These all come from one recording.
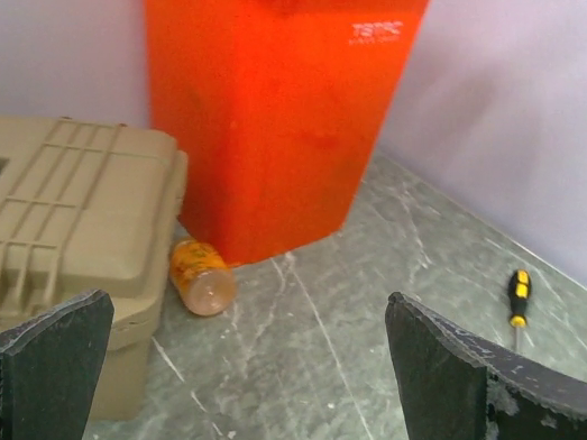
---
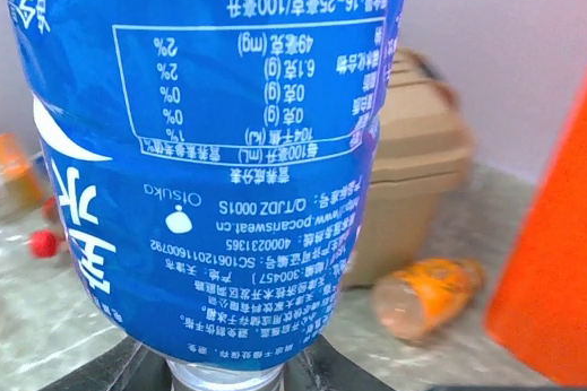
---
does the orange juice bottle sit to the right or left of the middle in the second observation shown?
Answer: right
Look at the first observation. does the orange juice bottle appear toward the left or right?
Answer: left
